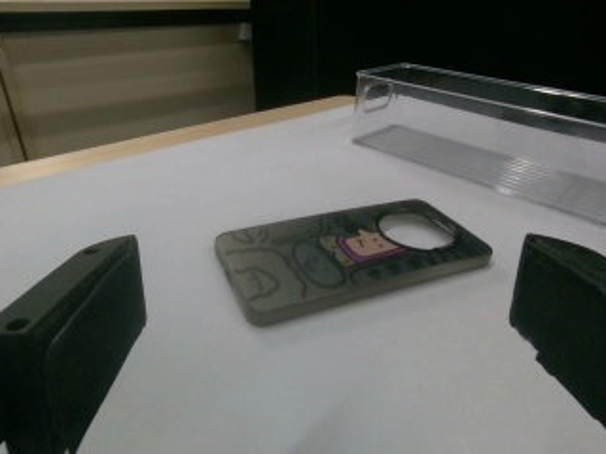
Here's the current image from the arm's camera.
deeper of the point at x=161, y=282 and the point at x=279, y=188 = The point at x=279, y=188.
sensor-to-point at x=209, y=324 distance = 20.8 centimeters.
camera distance difference the point at x=468, y=67 vs the point at x=233, y=231 = 82.5 centimeters.
distance between the point at x=468, y=67 and the point at x=438, y=260 = 100.7 centimeters.
measured depth of the point at x=497, y=209 = 33.8 centimeters.
the point at x=438, y=260 depth estimate = 25.1 centimeters.
3D distance between the point at x=497, y=209 and the point at x=209, y=324 = 25.0 centimeters.
